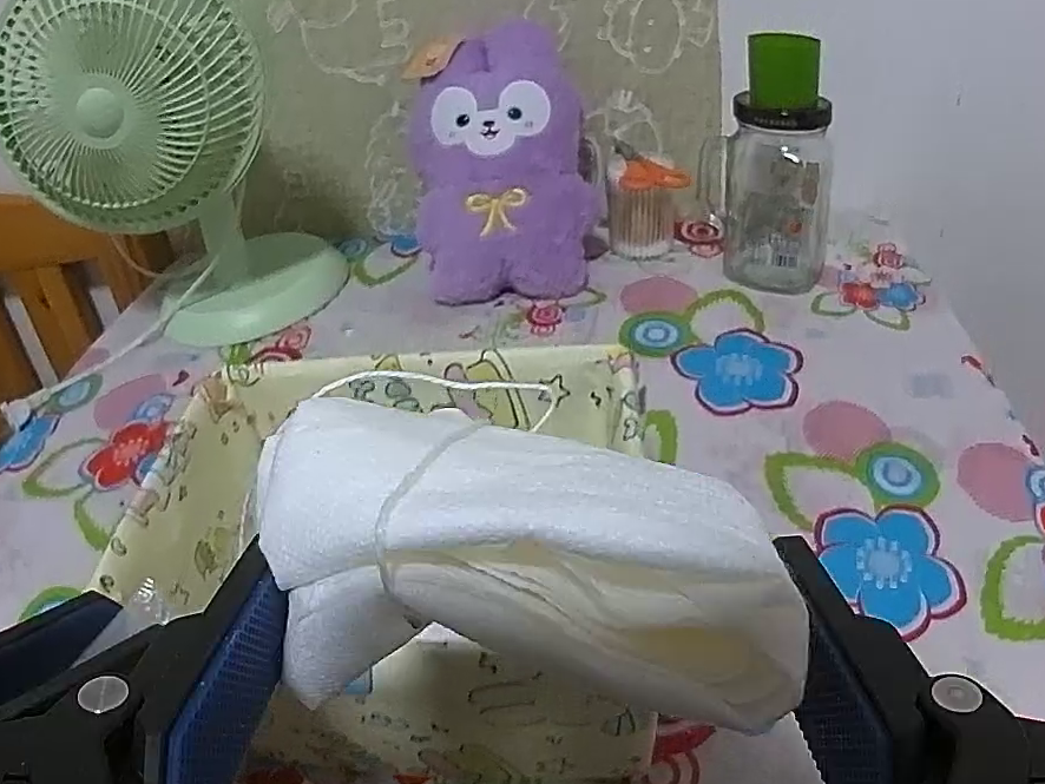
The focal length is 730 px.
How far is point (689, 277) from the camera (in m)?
0.554
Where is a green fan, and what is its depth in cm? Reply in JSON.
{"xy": [124, 83], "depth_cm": 38.5}
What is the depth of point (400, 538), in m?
0.090
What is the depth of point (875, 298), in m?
0.507
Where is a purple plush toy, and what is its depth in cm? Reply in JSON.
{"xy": [505, 216], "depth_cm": 52.1}
